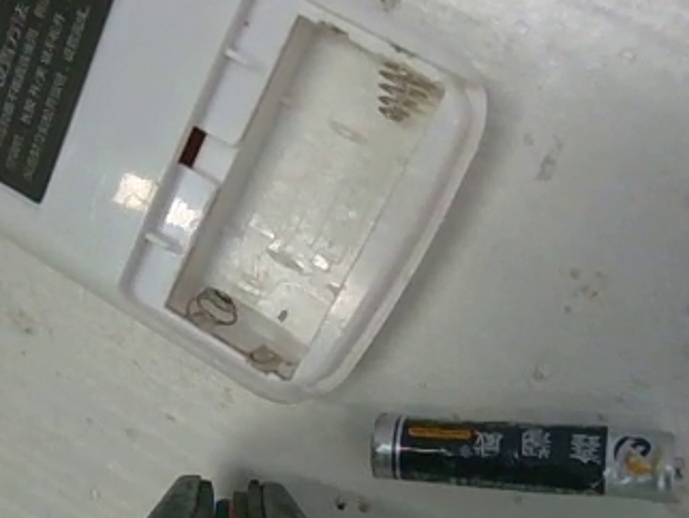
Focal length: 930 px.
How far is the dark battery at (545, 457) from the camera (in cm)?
12.9
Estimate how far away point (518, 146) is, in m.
0.129
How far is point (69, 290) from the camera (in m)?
0.160
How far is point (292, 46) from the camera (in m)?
0.122
